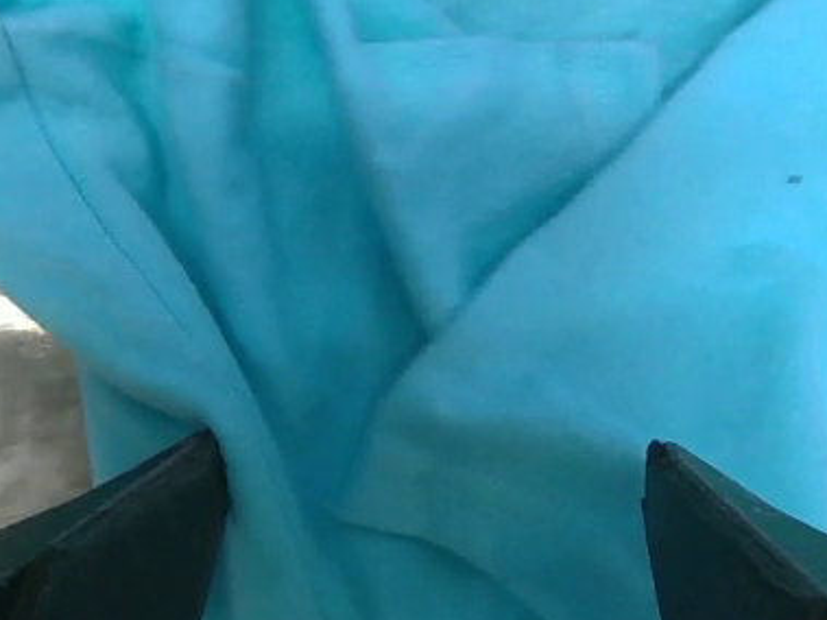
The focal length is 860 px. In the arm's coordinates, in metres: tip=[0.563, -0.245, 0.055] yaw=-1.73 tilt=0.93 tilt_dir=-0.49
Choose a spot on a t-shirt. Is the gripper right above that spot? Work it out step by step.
T-shirt: at (420, 162)
Going straight down, the gripper lands at: (403, 444)
Gap right in the image ≈ 0.004 m
Gap up in the image ≈ 0.055 m
Image right, in the arm's axes = (cos(yaw), sin(yaw)) = (cos(-1.73), sin(-1.73)) = (-0.159, -0.987)
Image up, in the arm's axes = (-sin(yaw), cos(yaw)) = (0.987, -0.159)
Move = gap right * image right + gap up * image up = 0.004 * (-0.159, -0.987) + 0.055 * (0.987, -0.159) = (0.054, -0.013) m
New position = tip + move = (0.563, -0.245) + (0.054, -0.013) = (0.617, -0.258) m
Distance to move = sqrt(0.054^2 + (-0.013)^2) = 0.056 m
Lined up (within 0.02 m)? 0.056 >= 0.02, so no
